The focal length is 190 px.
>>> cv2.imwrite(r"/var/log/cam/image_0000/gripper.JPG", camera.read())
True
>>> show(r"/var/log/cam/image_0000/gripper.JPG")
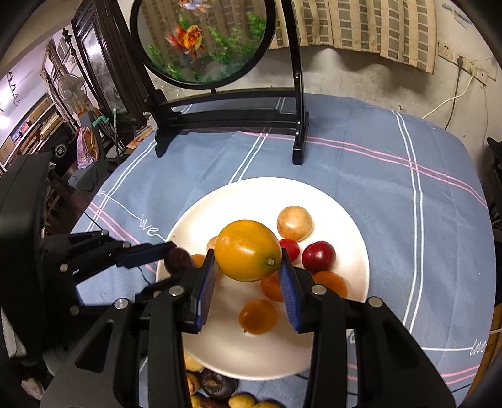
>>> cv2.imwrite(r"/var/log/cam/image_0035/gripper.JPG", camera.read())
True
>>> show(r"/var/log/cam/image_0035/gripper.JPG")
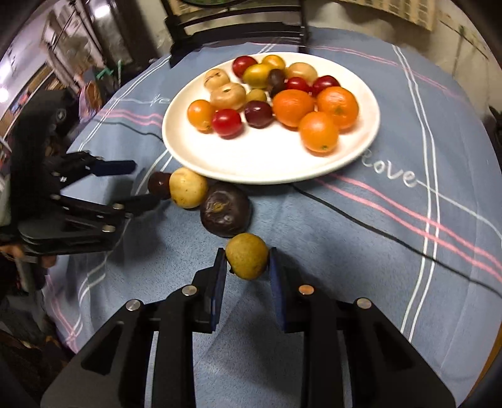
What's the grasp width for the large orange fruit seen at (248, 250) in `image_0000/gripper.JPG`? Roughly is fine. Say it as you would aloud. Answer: Three centimetres.
